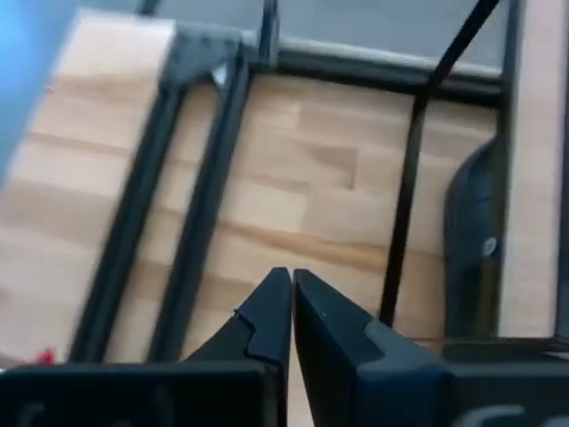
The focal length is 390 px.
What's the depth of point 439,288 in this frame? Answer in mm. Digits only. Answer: 290
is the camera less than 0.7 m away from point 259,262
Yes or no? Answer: yes
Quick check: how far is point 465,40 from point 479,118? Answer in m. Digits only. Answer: 0.066
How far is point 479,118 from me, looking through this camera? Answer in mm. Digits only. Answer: 338
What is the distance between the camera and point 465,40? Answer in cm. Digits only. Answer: 33.5
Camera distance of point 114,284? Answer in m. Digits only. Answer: 0.265
